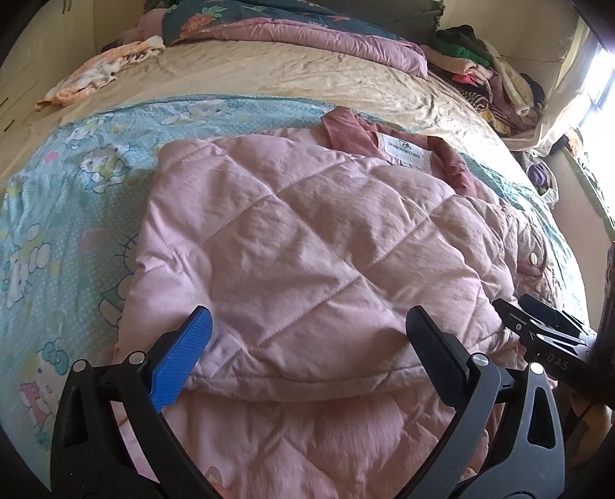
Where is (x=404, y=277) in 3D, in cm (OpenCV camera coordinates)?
(5.5, 1.9, 12.5)

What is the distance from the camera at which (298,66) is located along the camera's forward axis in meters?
0.509

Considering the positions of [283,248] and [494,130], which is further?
[494,130]

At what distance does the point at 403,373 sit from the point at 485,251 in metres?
0.118

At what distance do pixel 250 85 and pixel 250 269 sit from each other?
1.381 feet

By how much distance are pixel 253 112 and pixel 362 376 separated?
0.347m

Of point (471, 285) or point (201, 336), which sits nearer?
point (201, 336)

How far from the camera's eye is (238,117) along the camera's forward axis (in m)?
0.293

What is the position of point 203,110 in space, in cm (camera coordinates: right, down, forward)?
(-15.9, -20.7, 29.8)

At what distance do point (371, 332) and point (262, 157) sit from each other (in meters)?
0.133

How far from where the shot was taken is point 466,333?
108 mm

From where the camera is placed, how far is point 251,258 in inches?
4.86

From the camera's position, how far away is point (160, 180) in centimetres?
14.1

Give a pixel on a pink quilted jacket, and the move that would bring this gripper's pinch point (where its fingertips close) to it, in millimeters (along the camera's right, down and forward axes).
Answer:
(307,245), offset (1, -34, -2)

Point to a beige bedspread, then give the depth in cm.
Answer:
(268, 77), 42.2 cm

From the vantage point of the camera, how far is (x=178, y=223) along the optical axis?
0.424 ft

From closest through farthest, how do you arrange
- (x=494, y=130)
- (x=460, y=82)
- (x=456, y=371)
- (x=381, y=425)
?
1. (x=456, y=371)
2. (x=381, y=425)
3. (x=460, y=82)
4. (x=494, y=130)

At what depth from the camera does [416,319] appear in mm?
95

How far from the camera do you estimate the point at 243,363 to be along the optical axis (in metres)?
0.096

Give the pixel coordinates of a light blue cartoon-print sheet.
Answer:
(57, 200)
